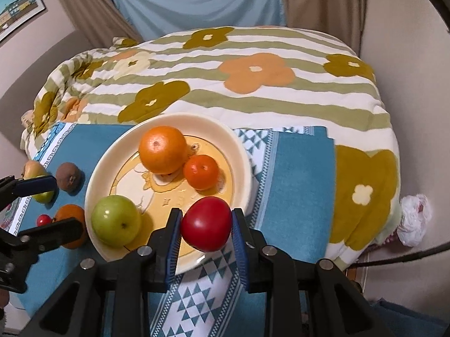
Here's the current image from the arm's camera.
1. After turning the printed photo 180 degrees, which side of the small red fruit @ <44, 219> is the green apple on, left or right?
left
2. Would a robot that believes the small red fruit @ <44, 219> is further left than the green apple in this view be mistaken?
no
